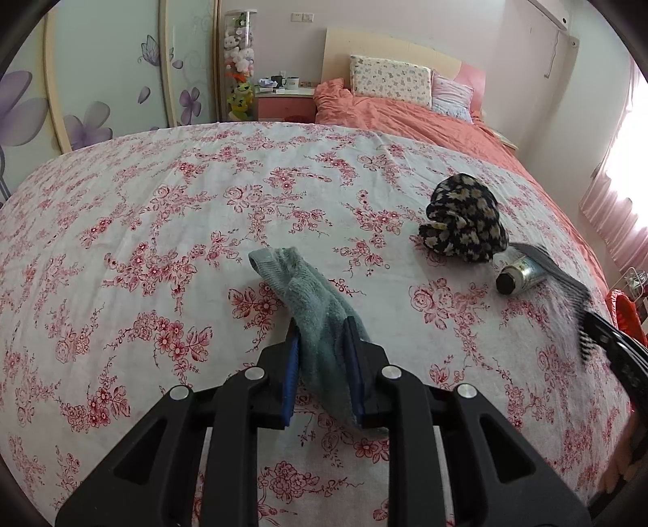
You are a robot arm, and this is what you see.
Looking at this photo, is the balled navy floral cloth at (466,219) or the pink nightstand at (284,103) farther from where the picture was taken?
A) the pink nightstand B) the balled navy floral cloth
A

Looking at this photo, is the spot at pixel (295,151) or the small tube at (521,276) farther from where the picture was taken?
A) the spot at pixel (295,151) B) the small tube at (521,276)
A

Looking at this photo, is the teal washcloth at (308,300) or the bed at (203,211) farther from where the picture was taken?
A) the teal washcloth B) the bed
B

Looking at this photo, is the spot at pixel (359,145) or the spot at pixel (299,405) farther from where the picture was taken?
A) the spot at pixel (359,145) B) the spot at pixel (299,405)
A

